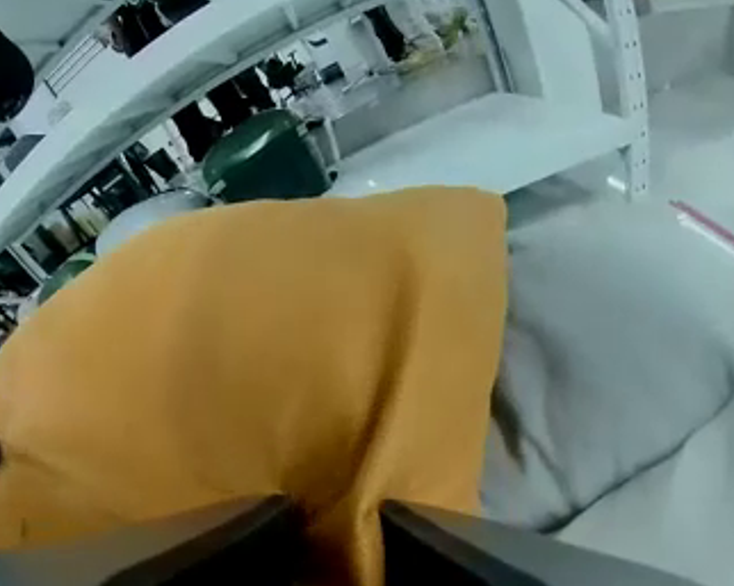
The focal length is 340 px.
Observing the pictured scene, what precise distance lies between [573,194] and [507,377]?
771 mm

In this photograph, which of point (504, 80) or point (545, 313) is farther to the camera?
point (504, 80)

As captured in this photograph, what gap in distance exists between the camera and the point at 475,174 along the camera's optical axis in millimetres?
656

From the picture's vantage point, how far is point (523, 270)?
0.905 ft

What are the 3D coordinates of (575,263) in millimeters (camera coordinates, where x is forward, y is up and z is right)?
(256, 26, 164)

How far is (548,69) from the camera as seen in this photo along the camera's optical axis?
89.7 cm

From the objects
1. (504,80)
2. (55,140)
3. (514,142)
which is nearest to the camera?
(55,140)

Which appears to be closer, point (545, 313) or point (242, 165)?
point (545, 313)

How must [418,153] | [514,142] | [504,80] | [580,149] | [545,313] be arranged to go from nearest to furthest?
[545,313] → [580,149] → [514,142] → [418,153] → [504,80]

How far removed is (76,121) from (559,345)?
73.5cm

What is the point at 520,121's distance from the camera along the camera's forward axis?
0.78 m

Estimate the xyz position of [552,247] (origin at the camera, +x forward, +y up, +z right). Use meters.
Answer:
(0.283, 0.041, 0.159)

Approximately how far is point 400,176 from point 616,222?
48.6 centimetres

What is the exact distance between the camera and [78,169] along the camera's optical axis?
884 millimetres

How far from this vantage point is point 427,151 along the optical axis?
33.77 inches

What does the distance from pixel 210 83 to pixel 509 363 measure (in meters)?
1.13

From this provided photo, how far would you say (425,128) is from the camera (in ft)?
3.36

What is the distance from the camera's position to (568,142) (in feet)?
2.04

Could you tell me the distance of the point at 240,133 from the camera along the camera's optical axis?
2.616ft

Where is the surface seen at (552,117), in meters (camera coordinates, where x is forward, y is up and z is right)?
(0.739, 0.415, 0.436)

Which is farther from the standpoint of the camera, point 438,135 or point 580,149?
point 438,135

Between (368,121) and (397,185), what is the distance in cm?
47.5

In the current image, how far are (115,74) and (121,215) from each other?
498 mm
